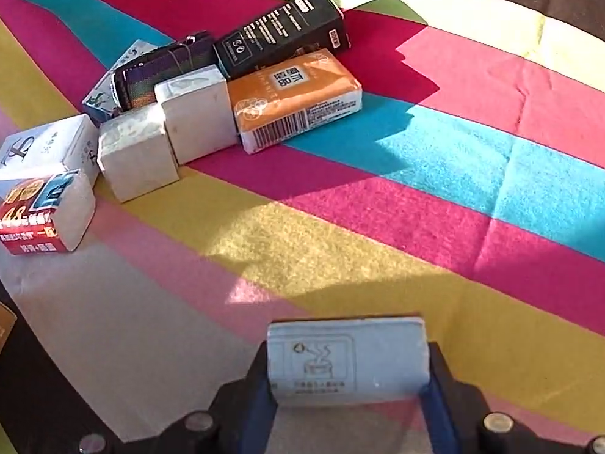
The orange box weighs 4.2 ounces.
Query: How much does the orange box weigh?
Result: 4.2 ounces
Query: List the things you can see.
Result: A gripper, a pale box in its jaws, a striped cloth, and white, orange, black, and red and white boxes.
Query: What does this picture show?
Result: A gripper is holding a small pale box above a colourful striped cloth, with a group of small boxes towards the upper left.
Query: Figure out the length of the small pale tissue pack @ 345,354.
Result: End to end, the small pale tissue pack @ 345,354 spans about 0.045 meters.
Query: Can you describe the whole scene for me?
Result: A gripper with dark jaws holds a small pale box over a cloth with wide stripes in pink, yellow, blue and other colours. Further back, several small boxes are grouped together, including white, orange and black ones. Bright light falls across the cloth and casts shadows.
